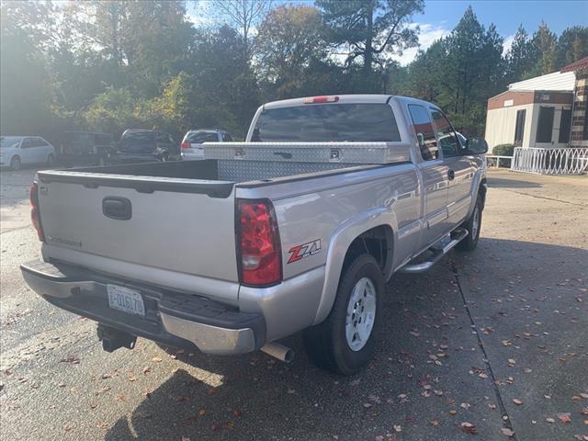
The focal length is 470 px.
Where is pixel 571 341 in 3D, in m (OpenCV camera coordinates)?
(2.43, 1.06, 4.12)

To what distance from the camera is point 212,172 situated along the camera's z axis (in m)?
4.92

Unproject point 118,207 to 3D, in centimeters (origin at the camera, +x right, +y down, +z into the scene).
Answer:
(-110, -8, 296)

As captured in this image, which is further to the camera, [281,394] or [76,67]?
[76,67]

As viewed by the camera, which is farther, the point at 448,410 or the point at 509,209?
the point at 509,209

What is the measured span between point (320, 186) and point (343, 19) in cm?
4076

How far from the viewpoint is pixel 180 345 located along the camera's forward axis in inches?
105

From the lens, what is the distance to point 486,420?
2.99 m

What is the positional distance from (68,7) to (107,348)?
153 ft

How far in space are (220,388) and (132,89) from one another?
39053mm

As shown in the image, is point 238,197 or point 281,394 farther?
point 281,394

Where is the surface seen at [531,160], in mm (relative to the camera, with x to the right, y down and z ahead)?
(10575, -2679, 20922)

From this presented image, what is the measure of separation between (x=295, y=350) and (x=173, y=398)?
111 centimetres

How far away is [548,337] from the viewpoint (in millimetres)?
4191

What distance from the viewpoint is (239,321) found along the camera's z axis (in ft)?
8.17

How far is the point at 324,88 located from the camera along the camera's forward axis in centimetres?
3581

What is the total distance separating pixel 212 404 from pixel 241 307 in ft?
3.29

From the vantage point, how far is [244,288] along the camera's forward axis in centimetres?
258

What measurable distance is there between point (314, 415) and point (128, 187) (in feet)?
6.15

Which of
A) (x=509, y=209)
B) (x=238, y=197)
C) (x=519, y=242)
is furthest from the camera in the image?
(x=509, y=209)

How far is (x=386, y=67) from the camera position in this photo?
139 feet

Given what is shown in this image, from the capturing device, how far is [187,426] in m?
2.95

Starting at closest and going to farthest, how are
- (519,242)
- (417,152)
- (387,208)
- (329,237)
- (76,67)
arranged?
(329,237) < (387,208) < (417,152) < (519,242) < (76,67)
